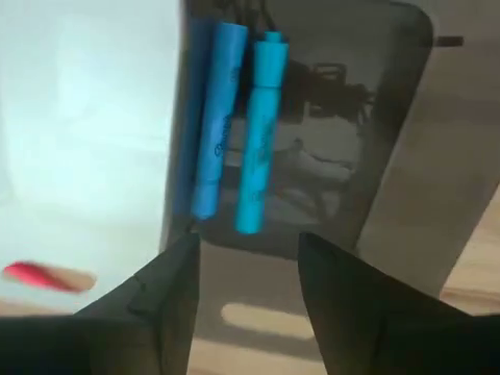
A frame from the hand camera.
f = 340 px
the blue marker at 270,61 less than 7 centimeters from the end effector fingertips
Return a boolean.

false

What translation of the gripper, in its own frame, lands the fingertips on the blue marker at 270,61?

1.7 centimeters right, 5.7 centimeters up, 10.3 centimeters forward

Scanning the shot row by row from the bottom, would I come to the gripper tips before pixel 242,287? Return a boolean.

false

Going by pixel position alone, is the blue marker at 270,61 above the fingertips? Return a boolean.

true

